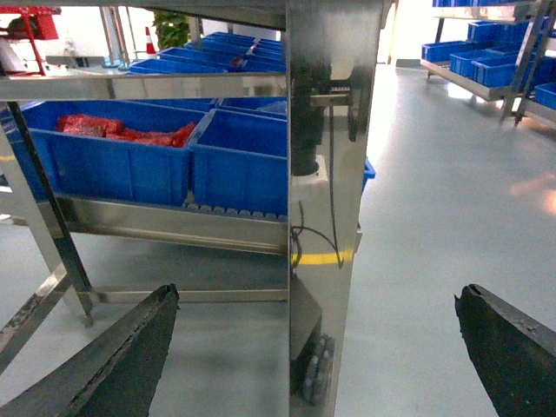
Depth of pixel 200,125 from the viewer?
97.9 centimetres
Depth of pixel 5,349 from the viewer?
67.1 centimetres
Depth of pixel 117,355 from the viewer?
7.2 centimetres
